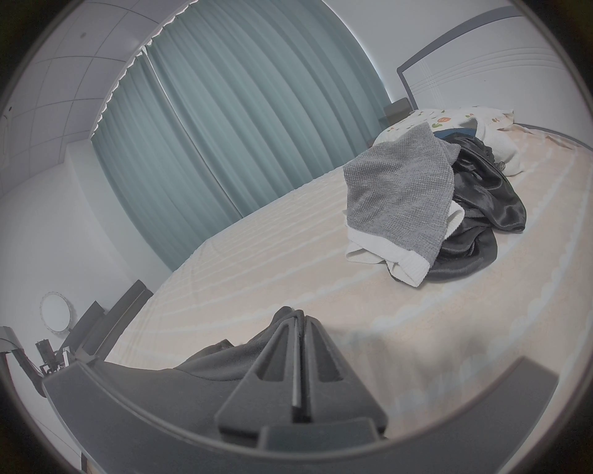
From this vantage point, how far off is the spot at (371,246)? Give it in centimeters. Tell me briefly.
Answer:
The spot at (371,246) has a depth from the camera of 20.3 cm.
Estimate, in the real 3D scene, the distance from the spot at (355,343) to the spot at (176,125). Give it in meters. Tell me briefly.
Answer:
Between the spot at (355,343) and the spot at (176,125), the distance is 2.008 m.
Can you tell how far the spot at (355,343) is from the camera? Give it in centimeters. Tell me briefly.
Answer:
The estimated depth of the spot at (355,343) from the camera is 13.7 cm.
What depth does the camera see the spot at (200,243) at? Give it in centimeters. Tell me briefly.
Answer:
The spot at (200,243) lies at roughly 177.9 cm from the camera.
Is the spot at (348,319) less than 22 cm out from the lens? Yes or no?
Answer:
yes
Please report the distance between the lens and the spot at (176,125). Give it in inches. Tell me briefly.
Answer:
In camera coordinates, the spot at (176,125) has a depth of 45.1 in.
